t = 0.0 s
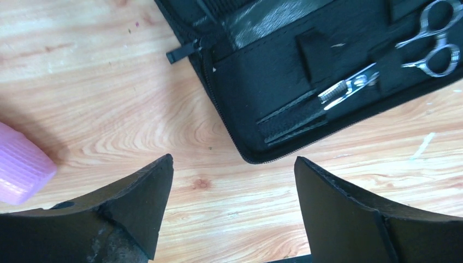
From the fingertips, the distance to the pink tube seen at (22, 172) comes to 16 centimetres.
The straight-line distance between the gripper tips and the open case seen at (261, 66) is 8 centimetres.
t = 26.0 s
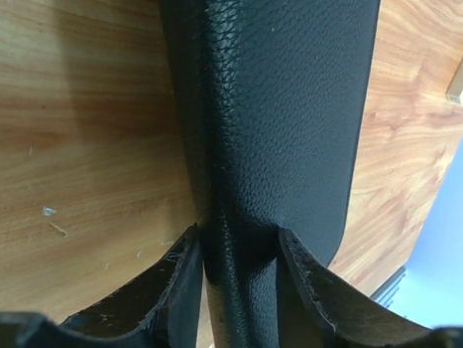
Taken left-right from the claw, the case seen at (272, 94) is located 1 centimetre right.
